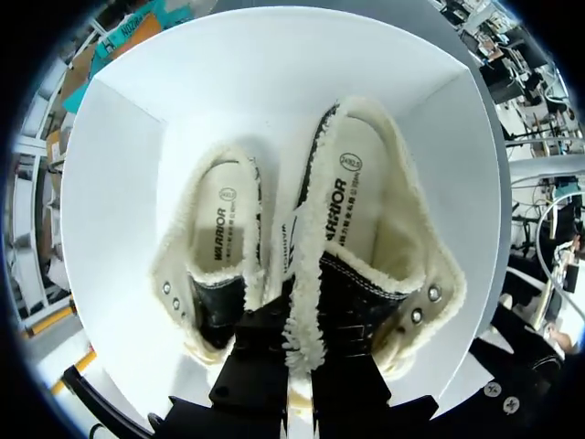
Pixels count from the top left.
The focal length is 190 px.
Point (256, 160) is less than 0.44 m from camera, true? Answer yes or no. yes
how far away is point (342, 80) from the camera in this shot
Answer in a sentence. The distance from the camera to point (342, 80) is 0.125 m.
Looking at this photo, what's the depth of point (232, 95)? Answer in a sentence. From the viewpoint of this photo, point (232, 95) is 0.148 m away.
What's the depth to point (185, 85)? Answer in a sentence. As far as I can tell, point (185, 85) is 0.115 m from the camera.
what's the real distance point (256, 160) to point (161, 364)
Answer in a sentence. As the crow flies, point (256, 160) to point (161, 364) is 0.292 m.
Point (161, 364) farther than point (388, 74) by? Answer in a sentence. The depth gap between point (388, 74) and the farther point (161, 364) is 0.051 m.
